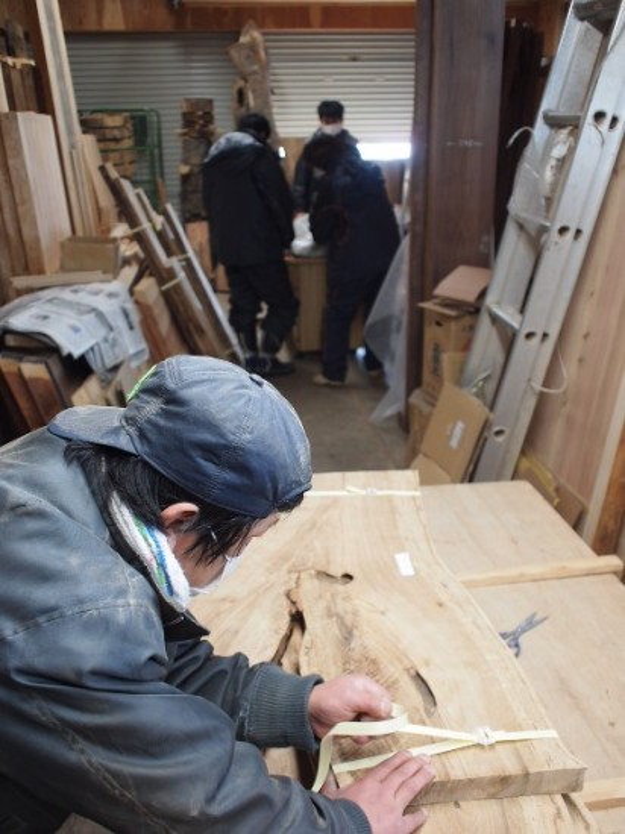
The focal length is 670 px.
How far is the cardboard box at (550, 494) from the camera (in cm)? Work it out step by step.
Edge pixels: (518, 462), (582, 518)
True size parallel to the image plane ~ 33.1 cm
Size in the image = sqrt((582 - 518)**2 + (518 - 462)**2) = 85 px
Depth = focal length * true size / size in the image = 670 * 33.1 / 85 = 260.9 cm
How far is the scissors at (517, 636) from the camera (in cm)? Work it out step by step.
Edge pixels: (546, 615), (515, 657)
True size parallel to the image plane ~ 12.7 cm
Size in the image = sqrt((546 - 515)**2 + (657 - 615)**2) = 52 px
Depth = focal length * true size / size in the image = 670 * 12.7 / 52 = 163.6 cm
